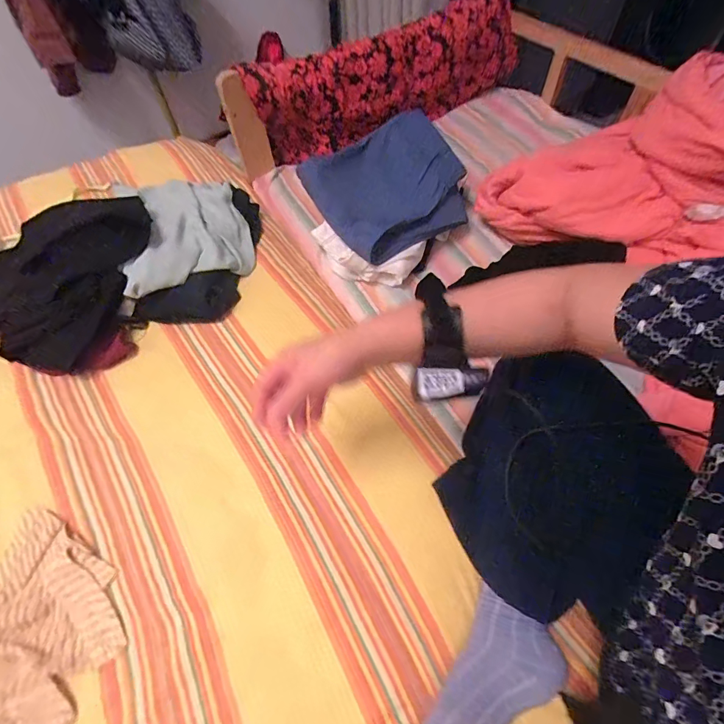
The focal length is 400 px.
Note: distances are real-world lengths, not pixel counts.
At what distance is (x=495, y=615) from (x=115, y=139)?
1703 mm

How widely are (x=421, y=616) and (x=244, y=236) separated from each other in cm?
67.6

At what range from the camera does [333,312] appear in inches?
28.50

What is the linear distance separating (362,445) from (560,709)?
1.195 ft

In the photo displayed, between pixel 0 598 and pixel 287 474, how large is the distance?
0.364 meters

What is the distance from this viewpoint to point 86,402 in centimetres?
63.1

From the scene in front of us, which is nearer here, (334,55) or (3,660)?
(3,660)

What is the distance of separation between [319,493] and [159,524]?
0.214m

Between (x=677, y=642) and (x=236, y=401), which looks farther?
(x=236, y=401)

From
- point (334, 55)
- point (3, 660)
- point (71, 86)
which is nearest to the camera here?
point (3, 660)

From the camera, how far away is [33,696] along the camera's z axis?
430 mm

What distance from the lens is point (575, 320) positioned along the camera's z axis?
0.333 metres

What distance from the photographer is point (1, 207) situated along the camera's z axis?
86.0 cm

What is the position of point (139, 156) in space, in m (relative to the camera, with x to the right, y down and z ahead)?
(-0.512, -0.472, 0.928)

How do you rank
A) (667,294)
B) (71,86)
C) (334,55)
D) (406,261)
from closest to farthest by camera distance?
(667,294), (406,261), (334,55), (71,86)

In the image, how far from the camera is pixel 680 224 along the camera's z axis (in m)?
0.689

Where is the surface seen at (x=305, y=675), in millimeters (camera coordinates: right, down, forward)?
(-62, 347, 446)

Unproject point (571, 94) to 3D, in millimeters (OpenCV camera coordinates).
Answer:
(516, -658, 990)

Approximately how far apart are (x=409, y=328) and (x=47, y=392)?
61.0cm

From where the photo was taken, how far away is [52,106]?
1.229 m

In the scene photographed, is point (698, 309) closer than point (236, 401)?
Yes

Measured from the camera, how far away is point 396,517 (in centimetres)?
53.1

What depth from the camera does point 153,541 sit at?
52.3 centimetres
